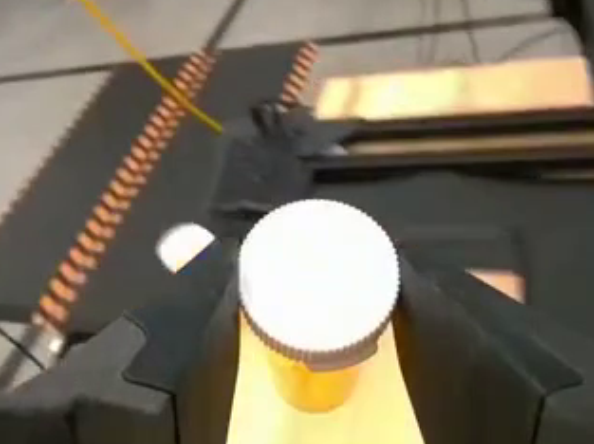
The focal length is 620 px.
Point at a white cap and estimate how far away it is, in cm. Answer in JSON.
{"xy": [317, 253], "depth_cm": 9.3}
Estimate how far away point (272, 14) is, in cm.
279.2
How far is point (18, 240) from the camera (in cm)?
210.6
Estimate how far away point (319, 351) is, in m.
0.087
